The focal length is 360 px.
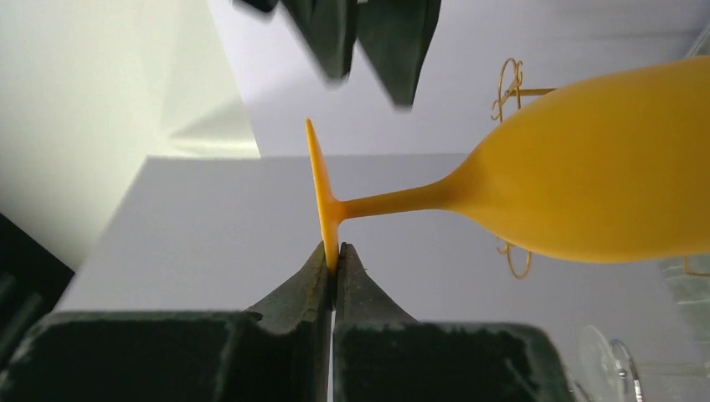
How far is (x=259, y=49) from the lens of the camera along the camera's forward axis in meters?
0.727

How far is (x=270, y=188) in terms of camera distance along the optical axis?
0.895 meters

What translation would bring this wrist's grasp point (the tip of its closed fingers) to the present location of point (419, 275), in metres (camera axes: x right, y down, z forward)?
(0.142, 0.132, 0.595)

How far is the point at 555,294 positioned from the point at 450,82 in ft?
1.547

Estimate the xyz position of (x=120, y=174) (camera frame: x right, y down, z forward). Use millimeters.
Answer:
(-722, -89, 1111)

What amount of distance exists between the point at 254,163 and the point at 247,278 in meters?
0.325

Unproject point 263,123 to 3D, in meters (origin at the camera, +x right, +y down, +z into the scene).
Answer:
(-0.221, -0.194, 0.881)

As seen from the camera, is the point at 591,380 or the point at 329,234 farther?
the point at 591,380

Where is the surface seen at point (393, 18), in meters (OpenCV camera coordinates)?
(0.027, -0.126, 0.244)

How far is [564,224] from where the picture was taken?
5.22 inches

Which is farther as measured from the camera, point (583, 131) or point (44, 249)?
point (44, 249)

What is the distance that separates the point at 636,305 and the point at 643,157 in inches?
27.90

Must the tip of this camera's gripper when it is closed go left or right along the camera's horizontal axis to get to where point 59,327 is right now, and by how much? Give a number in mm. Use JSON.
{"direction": "left", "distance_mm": 22}

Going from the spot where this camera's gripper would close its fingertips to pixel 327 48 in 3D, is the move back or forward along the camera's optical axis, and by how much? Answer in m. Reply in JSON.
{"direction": "forward", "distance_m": 0.034}

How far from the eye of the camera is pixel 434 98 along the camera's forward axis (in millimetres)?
791

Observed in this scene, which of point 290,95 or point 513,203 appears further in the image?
point 290,95

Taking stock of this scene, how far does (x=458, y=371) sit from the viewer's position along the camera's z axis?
0.101 ft

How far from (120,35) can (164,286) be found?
54.9cm

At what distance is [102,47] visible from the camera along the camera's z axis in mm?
802

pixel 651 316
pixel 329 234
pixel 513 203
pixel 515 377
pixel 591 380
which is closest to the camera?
pixel 515 377

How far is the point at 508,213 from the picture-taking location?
0.459 ft

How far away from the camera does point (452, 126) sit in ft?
2.777

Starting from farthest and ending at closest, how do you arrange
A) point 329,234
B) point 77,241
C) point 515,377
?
point 77,241 → point 329,234 → point 515,377

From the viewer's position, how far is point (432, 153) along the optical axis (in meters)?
0.919

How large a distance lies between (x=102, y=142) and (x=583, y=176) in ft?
3.943

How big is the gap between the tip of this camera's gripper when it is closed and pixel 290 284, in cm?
5.8

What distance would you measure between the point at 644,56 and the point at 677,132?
2.448ft
